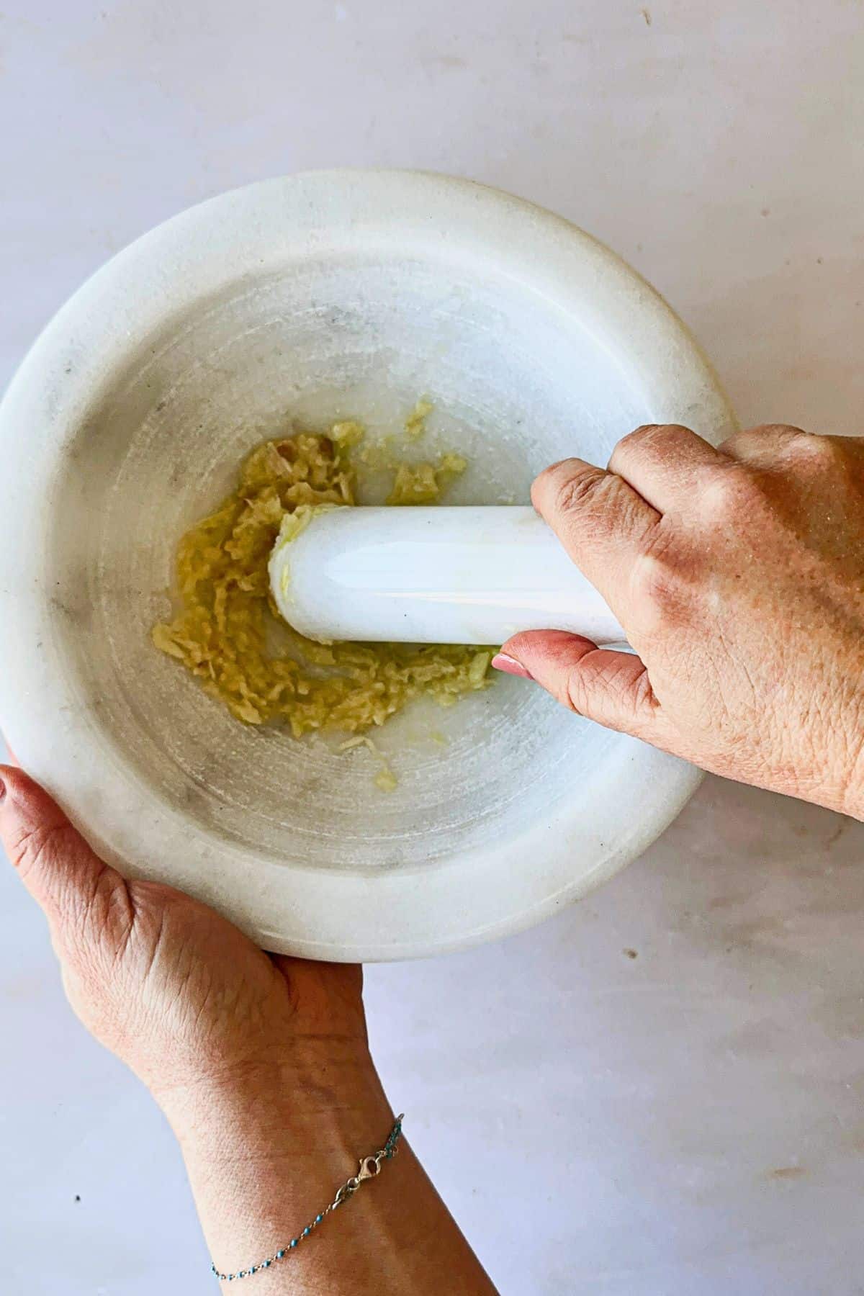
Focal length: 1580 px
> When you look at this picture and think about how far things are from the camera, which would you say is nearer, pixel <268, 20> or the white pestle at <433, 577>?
The white pestle at <433, 577>.
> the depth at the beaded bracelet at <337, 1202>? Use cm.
41.9 centimetres.
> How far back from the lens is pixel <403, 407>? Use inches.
17.5 inches.
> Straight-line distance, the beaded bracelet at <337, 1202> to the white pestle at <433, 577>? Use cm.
16.8 centimetres.
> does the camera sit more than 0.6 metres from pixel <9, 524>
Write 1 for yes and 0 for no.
0
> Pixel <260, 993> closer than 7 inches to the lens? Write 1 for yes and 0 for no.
0
